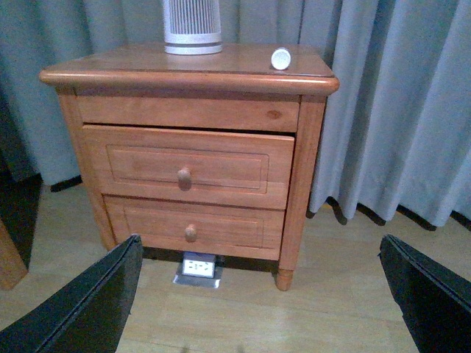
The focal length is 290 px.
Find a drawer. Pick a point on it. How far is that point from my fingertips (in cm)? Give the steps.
Where the fingertips would meet: at (258, 245), depth ≈ 10.0 cm
Drawer: at (200, 228), depth ≈ 62.3 cm
Ahead = object depth - fingertip depth = 62.3 - 10.0 = 52.3 cm
Right of the fingertips ≈ -8.2 cm
Down from the fingertips ≈ 8.0 cm
Straight-line distance = √(ahead² + right² + down²) = √(52.3² + (-8.2)² + 8.0²) = 53.5 cm
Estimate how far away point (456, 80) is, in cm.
68.0
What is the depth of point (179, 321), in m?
0.643
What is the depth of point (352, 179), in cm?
83.4
